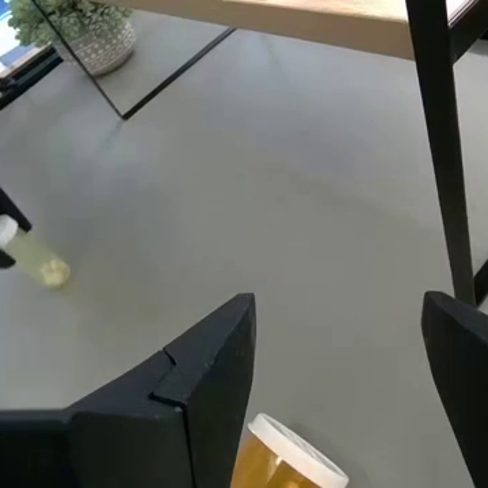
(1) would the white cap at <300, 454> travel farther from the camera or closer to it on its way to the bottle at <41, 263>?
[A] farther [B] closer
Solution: [A] farther
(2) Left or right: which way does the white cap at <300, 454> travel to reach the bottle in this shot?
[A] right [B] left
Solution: [B] left
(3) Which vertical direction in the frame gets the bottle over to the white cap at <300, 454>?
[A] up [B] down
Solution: [B] down
